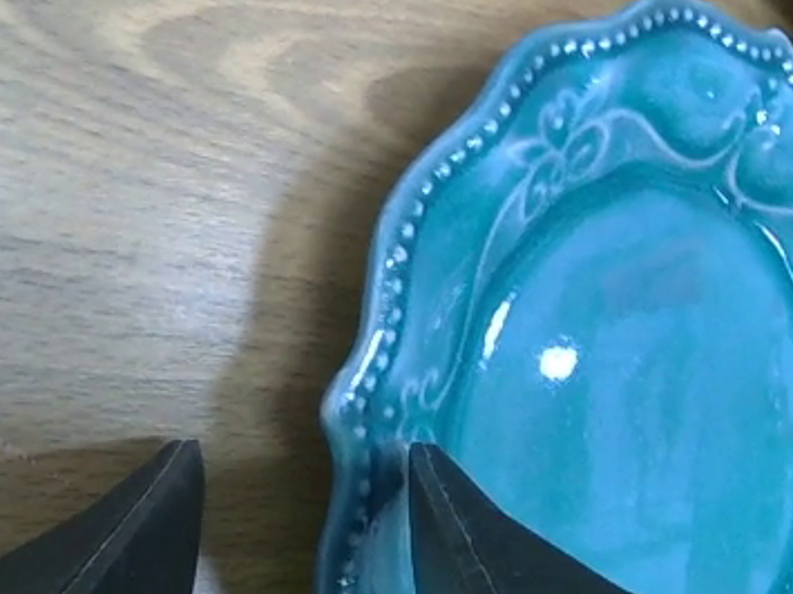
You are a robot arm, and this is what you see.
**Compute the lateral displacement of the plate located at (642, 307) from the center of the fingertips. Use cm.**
right: 7

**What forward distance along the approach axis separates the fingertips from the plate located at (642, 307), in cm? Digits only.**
5

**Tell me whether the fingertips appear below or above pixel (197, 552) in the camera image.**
above

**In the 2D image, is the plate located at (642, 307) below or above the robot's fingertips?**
above

